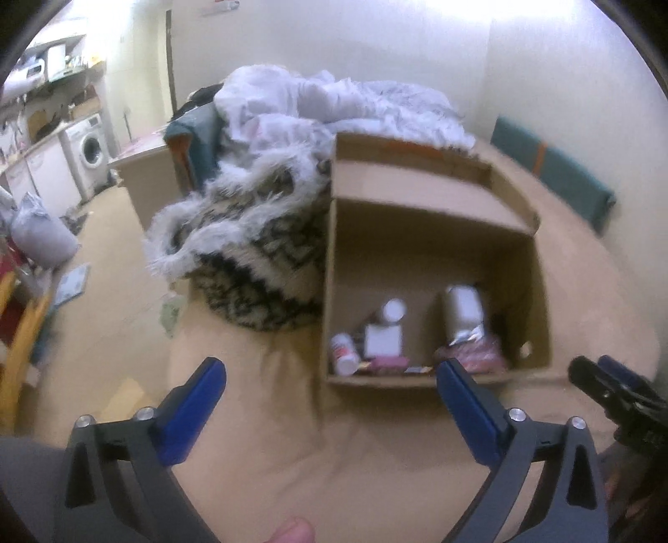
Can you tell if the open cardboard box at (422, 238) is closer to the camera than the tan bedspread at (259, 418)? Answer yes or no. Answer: no
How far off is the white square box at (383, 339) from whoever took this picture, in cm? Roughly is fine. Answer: The depth is 29 cm.
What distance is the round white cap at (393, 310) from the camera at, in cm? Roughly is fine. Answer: I'd estimate 28 cm.
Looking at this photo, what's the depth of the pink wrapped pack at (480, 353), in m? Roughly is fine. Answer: The camera is 0.27 m from the pink wrapped pack at (480, 353).
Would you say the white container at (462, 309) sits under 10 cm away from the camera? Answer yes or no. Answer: no
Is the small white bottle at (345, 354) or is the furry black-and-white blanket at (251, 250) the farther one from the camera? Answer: the furry black-and-white blanket
